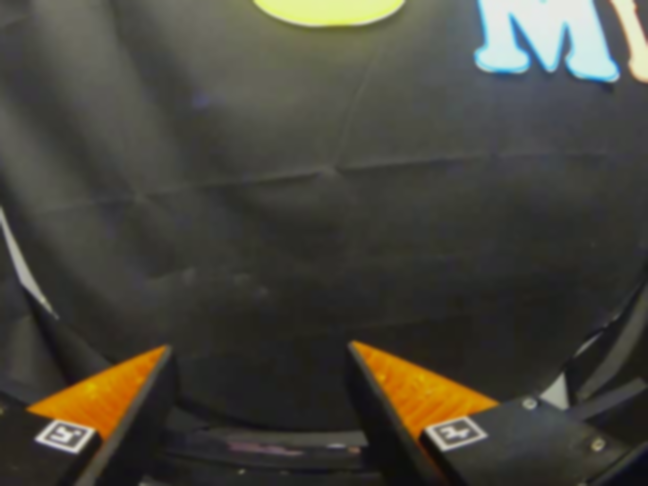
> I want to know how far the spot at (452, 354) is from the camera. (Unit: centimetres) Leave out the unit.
79.8
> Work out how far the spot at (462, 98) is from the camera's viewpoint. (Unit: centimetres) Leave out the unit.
53.1
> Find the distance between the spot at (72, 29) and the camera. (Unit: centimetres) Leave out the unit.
33.1
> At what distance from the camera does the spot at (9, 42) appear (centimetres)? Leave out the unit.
28.4
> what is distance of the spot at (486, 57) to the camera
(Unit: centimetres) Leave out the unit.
49.1
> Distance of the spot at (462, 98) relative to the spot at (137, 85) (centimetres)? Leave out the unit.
54.7
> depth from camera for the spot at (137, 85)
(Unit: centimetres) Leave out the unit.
42.4
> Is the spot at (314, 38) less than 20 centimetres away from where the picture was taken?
no
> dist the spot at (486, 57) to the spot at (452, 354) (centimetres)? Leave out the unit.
75.2
